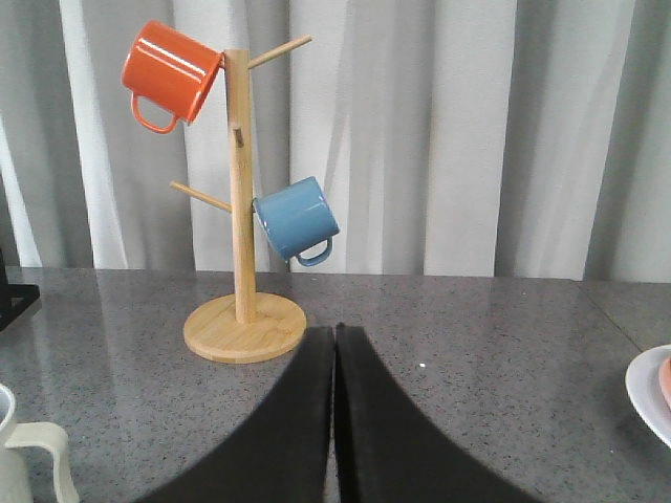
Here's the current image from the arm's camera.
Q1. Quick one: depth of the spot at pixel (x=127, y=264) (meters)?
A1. 0.705 meters.

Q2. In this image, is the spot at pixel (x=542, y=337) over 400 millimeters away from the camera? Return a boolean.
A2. True

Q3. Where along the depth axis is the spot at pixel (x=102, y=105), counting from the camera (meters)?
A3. 0.610 meters.

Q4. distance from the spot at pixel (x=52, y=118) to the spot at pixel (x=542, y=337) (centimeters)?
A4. 64.7 centimeters.

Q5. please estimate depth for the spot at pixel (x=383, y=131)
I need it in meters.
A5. 0.643 meters.

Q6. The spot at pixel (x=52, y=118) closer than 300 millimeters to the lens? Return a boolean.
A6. False

